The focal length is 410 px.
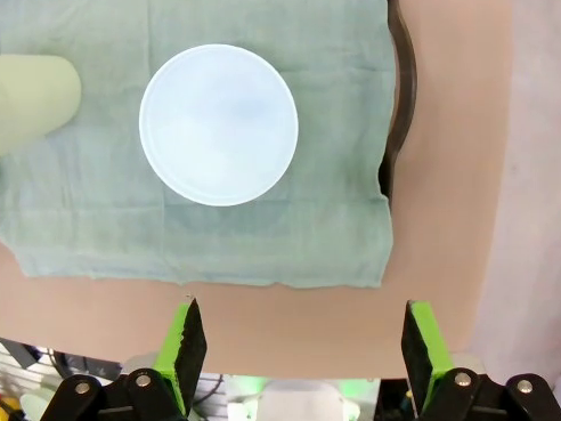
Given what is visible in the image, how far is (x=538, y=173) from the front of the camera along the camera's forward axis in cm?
120.1

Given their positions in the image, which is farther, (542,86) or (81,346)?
(542,86)

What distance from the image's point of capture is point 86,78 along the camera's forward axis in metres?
0.33

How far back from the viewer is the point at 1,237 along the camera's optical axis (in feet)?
1.21

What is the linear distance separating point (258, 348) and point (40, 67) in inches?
13.26

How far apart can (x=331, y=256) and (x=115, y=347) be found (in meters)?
0.28

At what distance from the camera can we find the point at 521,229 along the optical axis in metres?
1.28

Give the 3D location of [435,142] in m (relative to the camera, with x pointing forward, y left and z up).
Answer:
(0.329, -0.130, 0.057)

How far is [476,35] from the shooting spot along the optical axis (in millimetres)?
293

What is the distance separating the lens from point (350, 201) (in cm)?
34.2

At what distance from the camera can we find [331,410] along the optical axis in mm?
579

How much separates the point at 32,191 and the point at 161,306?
0.588 feet

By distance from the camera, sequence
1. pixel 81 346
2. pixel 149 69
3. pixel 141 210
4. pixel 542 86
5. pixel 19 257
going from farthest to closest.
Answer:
pixel 542 86
pixel 81 346
pixel 19 257
pixel 141 210
pixel 149 69

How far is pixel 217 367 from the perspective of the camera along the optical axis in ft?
1.43

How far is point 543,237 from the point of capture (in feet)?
4.20

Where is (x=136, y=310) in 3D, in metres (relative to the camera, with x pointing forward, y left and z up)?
(0.417, 0.154, -0.107)

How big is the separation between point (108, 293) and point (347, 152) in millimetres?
286

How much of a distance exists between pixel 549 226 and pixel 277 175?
136.8cm

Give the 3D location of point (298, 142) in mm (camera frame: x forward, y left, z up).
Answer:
(332, -14, 55)

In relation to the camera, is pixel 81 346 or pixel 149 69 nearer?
pixel 149 69

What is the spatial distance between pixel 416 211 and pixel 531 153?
3.614ft

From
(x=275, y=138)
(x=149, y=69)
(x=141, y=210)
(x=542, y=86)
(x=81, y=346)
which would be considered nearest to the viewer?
(x=275, y=138)

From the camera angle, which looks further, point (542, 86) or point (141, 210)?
point (542, 86)
